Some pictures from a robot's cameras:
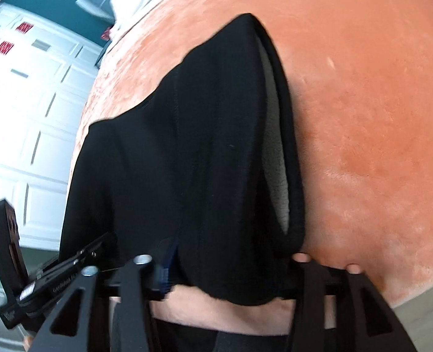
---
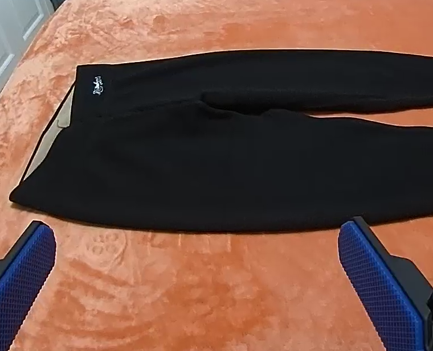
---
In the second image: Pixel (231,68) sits 0.62 m from the camera.
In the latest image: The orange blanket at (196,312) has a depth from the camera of 0.37 m.
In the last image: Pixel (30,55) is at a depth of 0.76 m.
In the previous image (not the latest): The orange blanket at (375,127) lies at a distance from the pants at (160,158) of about 0.19 m.
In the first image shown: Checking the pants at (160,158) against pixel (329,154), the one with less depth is pixel (329,154).
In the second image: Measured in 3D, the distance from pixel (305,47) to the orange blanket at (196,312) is 0.54 m.
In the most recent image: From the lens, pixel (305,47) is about 0.66 m away.
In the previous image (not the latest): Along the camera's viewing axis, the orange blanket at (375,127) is 0.10 m out.
